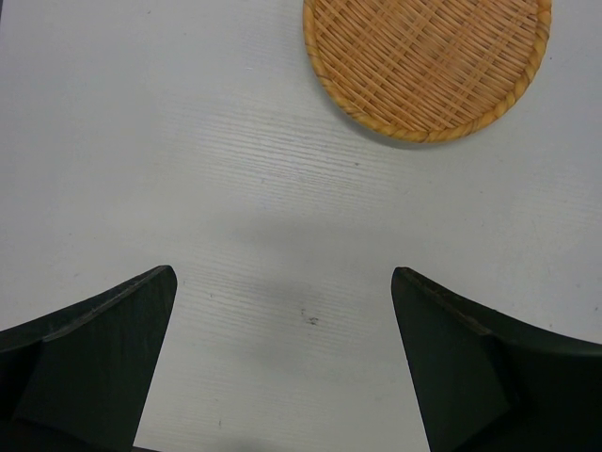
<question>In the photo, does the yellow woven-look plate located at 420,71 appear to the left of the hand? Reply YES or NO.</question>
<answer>NO</answer>
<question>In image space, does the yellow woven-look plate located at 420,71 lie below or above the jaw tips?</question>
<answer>above</answer>
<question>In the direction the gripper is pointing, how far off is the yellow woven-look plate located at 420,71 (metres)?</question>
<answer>0.181</answer>
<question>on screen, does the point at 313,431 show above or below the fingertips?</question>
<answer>below</answer>
